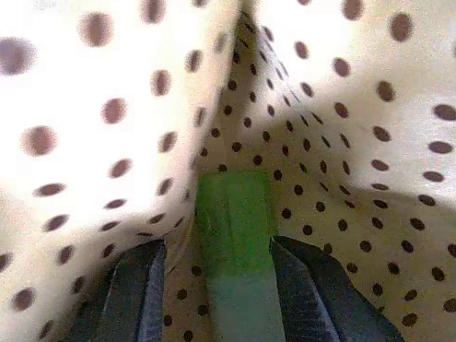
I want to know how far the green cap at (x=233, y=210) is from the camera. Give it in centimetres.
11.9 centimetres
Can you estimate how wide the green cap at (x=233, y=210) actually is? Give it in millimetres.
24 millimetres
